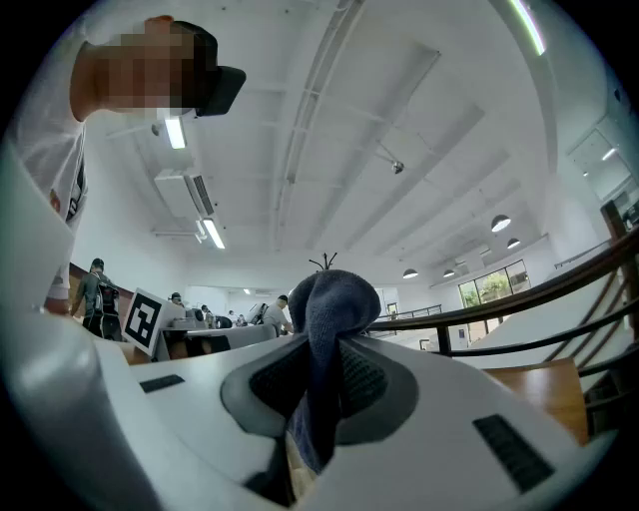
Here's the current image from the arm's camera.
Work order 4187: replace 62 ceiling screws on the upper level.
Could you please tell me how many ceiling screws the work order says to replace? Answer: The work order says to replace 62 ceiling screws.
I need to know: is the blue-grey terry cloth at 333,293 over 0.04 meters from the camera? Answer: Yes.
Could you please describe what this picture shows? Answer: A fisheye view shows a gripper with a bluish cloth at its tips over a white surface, in a bright room with a high white ceiling, several people and a dark curved railing.
What is the distance between the camera and the surface at 409,134 in m? Answer: About 2.43 meters from the camera.
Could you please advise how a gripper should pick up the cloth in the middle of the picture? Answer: Pinch a fold gently, then lift.
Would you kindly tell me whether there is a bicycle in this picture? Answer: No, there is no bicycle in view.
dist the surface at 265,157 to the blue-grey terry cloth at 333,293 in m? Answer: Around 3.54 meters, point to point.
